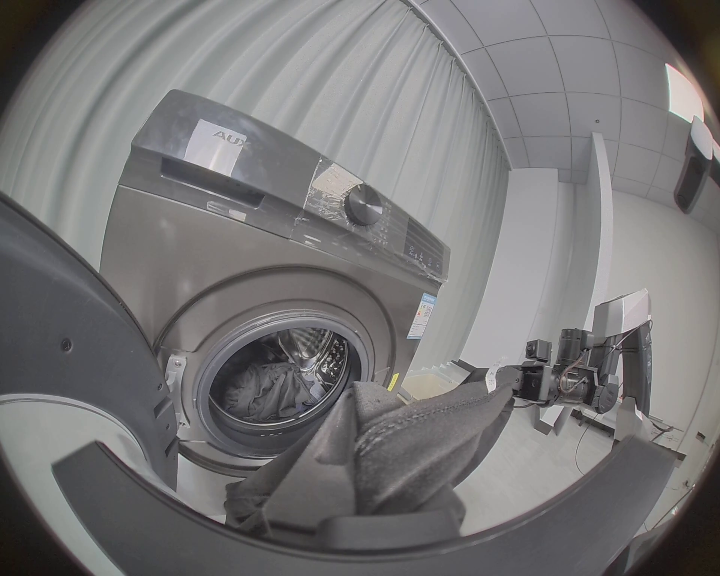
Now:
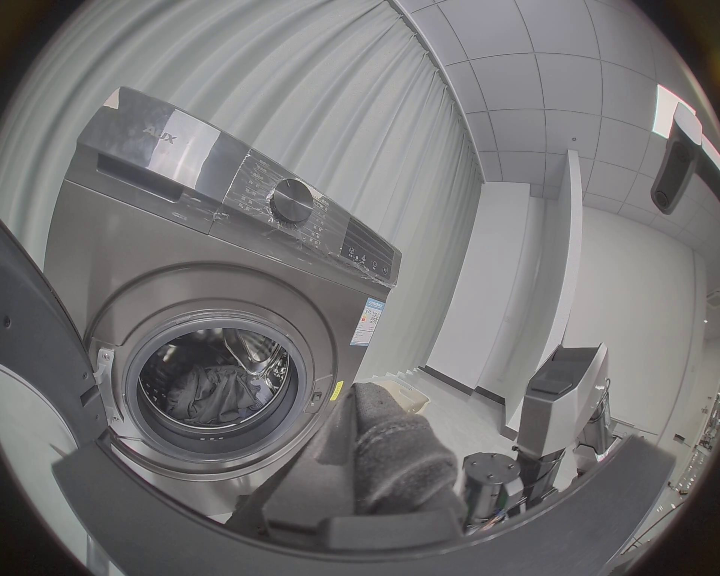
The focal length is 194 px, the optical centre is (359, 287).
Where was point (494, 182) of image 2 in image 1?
[521, 169]
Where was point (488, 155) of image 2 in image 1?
[514, 142]
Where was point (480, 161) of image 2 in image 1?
[506, 148]
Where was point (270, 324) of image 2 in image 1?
[342, 321]
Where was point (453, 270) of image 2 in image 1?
[486, 262]
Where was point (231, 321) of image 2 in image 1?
[308, 320]
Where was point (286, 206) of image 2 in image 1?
[360, 209]
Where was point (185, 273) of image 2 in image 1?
[266, 277]
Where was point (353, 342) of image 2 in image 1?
[409, 336]
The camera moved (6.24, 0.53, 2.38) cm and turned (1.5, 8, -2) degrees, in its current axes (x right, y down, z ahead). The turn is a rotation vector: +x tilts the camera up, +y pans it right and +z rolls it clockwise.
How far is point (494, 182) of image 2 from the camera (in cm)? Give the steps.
Match in image 1: (521, 169)
Lens distortion: too large to triangulate
Depth ≈ 229.2 cm
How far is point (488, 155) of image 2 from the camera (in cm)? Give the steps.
Match in image 1: (514, 142)
Lens distortion: too large to triangulate
Depth ≈ 190.4 cm
